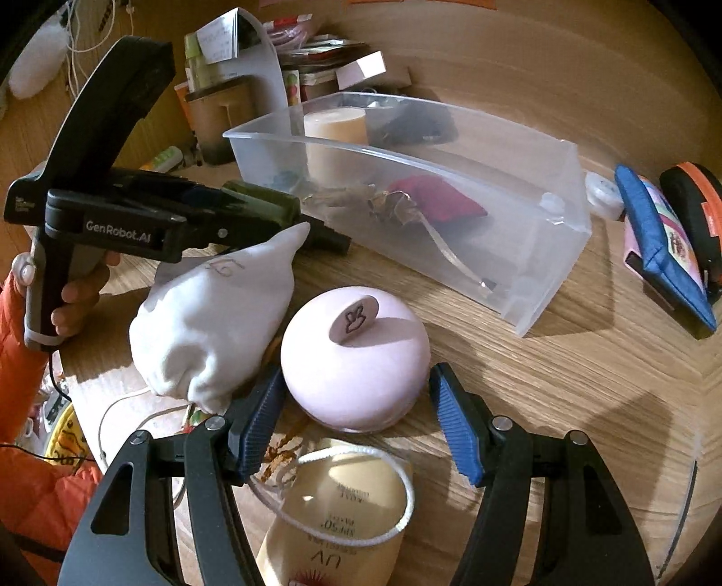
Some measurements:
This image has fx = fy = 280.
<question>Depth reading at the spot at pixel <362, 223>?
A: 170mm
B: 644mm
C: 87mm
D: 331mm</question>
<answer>A</answer>
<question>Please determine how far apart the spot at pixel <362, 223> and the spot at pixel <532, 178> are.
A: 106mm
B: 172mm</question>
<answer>B</answer>
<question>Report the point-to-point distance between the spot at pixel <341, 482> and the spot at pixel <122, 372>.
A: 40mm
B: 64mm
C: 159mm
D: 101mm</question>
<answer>C</answer>
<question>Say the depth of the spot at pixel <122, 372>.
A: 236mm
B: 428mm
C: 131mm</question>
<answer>C</answer>
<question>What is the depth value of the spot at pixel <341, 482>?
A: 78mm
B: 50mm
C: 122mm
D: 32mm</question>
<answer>A</answer>
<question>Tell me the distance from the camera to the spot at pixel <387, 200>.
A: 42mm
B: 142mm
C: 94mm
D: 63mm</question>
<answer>B</answer>
